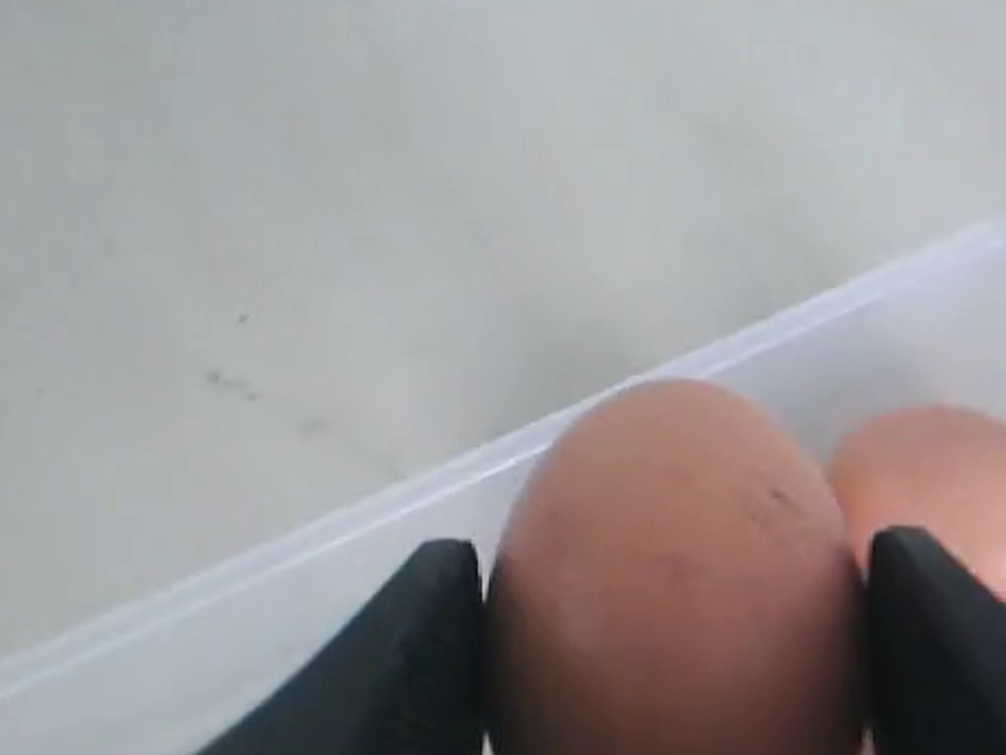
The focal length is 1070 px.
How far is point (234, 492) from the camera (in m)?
0.258
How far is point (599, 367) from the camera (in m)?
0.276
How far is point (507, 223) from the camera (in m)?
0.297
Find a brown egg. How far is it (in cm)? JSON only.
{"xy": [677, 712], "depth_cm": 10.0}
